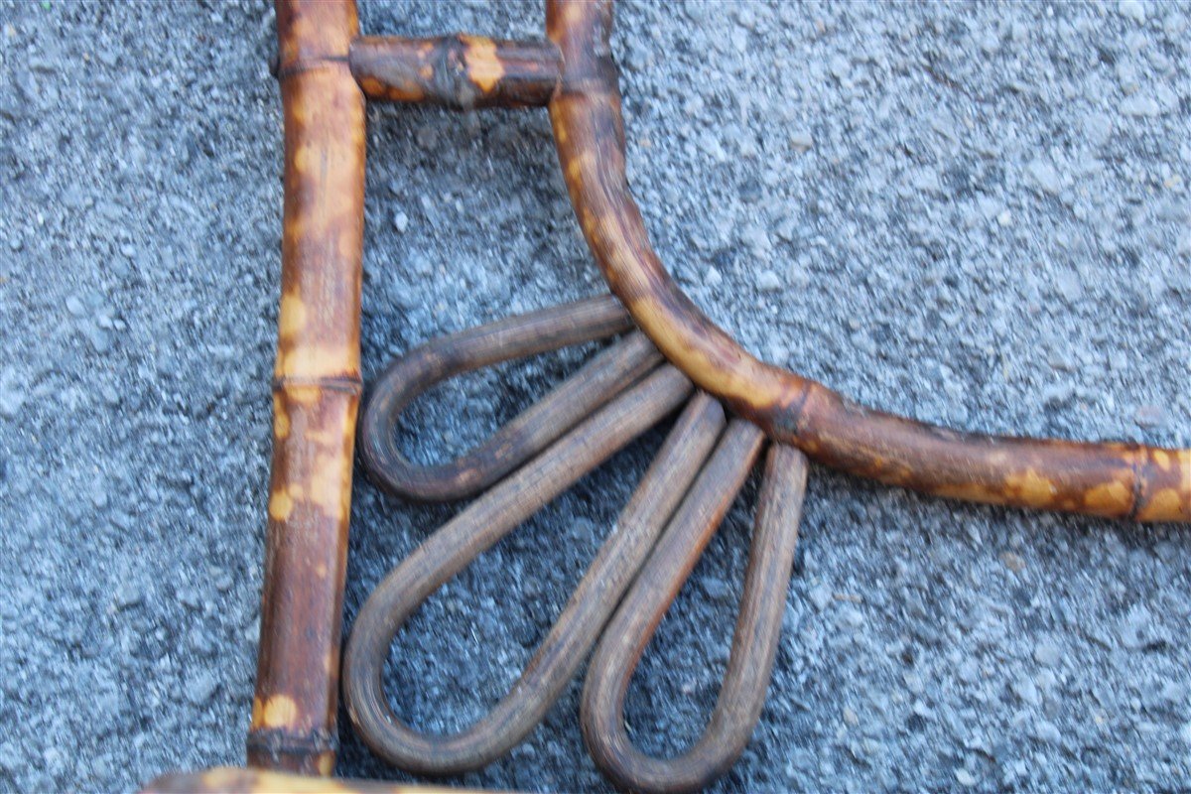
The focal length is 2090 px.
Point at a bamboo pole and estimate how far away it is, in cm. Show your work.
Position in the image: (457, 71)
Endpoints: (351, 66), (559, 73)
Size in pixels = √((559 − 351)² + (73 − 66)²) = 208 px
Physical size ≈ 5.8 cm
Depth = focal length × physical size / size in pixels = 2090 × 5.8 / 208 = 58.3 cm
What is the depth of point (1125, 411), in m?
0.60
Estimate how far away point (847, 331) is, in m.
0.61
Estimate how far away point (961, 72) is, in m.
0.63
